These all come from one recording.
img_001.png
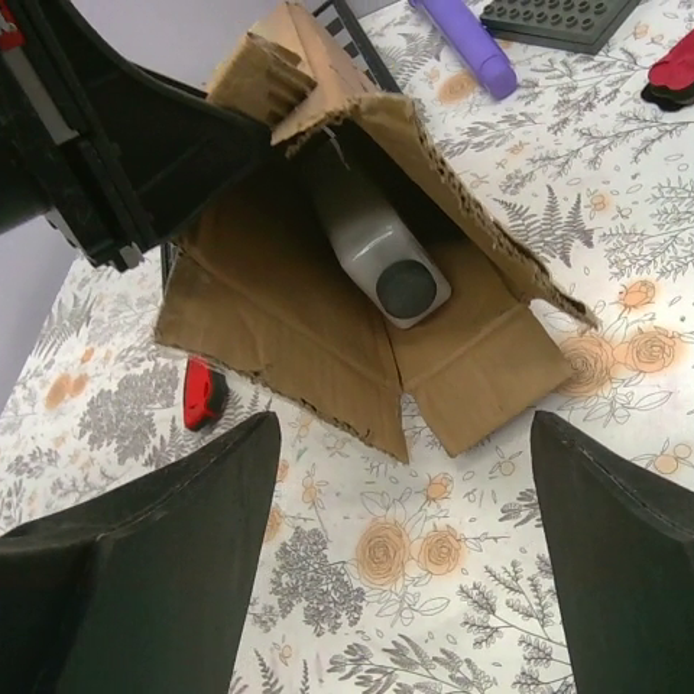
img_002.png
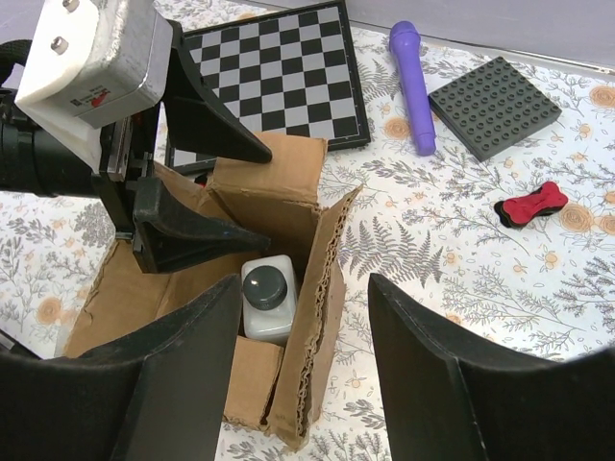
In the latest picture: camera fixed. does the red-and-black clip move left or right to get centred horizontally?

left

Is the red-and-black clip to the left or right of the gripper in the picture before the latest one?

right

